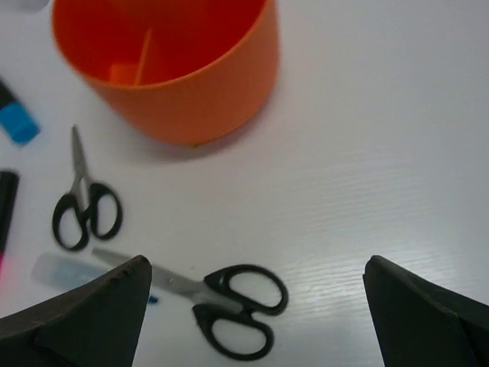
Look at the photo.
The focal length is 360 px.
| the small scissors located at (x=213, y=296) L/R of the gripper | left |
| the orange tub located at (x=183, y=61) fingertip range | 6.5 inches |
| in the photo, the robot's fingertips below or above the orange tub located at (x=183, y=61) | below |
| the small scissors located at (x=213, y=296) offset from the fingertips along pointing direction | 1.5 inches |
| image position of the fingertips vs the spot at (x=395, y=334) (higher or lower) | higher |
